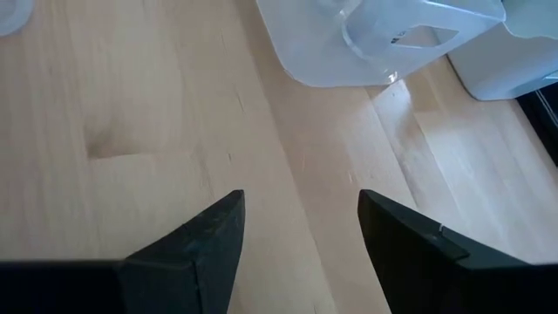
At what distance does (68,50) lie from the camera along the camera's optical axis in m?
0.13

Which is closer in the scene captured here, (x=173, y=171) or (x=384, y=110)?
(x=173, y=171)

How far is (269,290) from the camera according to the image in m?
0.13

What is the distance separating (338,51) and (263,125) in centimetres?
10.9

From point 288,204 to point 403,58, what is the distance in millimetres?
136

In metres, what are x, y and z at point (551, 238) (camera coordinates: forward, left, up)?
(0.275, -0.268, -0.080)

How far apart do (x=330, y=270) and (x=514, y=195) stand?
0.800ft

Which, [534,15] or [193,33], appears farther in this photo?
[534,15]

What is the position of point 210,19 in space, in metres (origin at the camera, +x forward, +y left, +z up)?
(0.185, 0.045, 0.091)

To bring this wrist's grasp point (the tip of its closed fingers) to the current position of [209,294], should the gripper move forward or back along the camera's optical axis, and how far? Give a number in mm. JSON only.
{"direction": "back", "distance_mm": 45}

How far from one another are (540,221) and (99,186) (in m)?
0.38

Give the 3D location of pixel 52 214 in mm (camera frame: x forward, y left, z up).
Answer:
(105, 85, -21)

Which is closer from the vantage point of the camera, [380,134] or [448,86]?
[380,134]

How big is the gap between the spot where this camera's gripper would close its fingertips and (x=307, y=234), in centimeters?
4.8

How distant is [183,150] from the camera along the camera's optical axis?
140mm

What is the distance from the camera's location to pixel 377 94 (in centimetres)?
23.6

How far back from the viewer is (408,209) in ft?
0.29

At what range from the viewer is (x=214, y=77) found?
16.7cm

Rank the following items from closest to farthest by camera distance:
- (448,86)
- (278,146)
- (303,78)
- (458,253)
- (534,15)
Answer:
(458,253)
(278,146)
(303,78)
(448,86)
(534,15)

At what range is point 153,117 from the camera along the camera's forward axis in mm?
139

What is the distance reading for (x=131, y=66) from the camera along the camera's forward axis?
145 millimetres

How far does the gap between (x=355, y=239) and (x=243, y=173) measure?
7.6cm

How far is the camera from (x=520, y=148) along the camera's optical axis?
328 millimetres

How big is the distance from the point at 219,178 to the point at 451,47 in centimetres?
19.2

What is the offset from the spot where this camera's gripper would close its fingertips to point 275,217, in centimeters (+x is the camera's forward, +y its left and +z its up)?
(3.8, 1.2, -1.3)

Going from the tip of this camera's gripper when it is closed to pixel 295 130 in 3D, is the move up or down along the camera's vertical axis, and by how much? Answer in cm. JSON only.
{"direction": "up", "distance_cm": 3.6}

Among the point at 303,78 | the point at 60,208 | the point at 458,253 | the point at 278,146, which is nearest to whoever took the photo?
the point at 458,253
